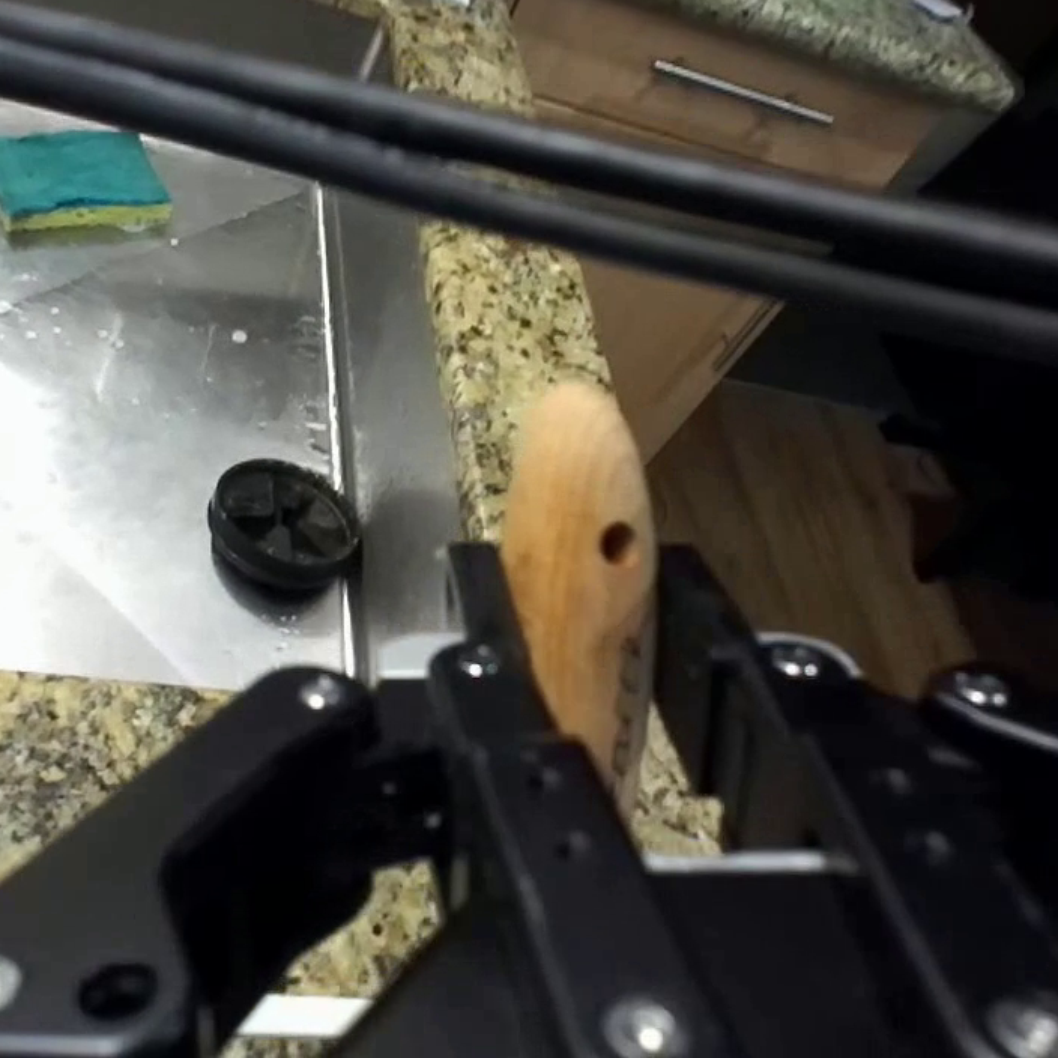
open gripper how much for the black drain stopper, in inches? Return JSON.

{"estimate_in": 3.3}

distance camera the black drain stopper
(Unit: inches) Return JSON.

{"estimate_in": 23.7}

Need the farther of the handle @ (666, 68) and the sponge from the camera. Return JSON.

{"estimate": "handle"}

